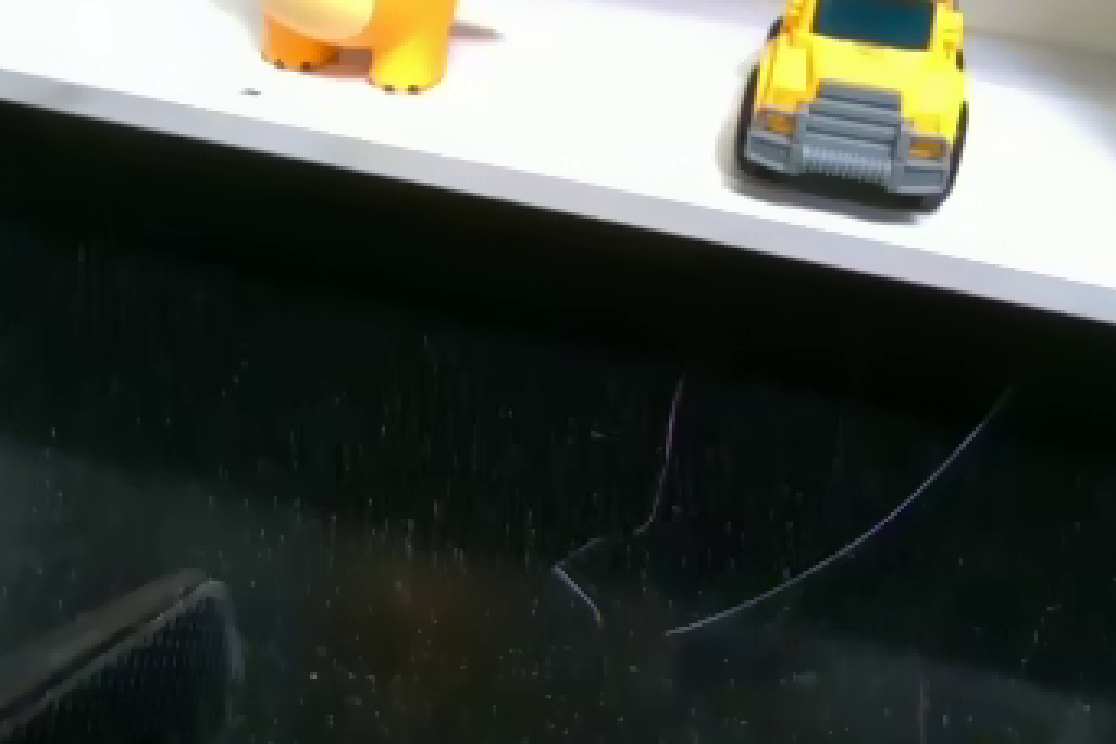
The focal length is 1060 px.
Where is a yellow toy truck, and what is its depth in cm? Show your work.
Position in the image: (856, 93)
Endpoints: (773, 27), (965, 64)
Apparent span = sqrt((965 - 773)**2 + (64 - 27)**2) = 196 px
Real span ~ 5.4 cm
Distance = focal length * real span / apparent span = 1060 * 5.4 / 196 = 29.2 cm
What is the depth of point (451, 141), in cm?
31.6
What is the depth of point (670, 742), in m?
0.265
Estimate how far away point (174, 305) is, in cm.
39.3
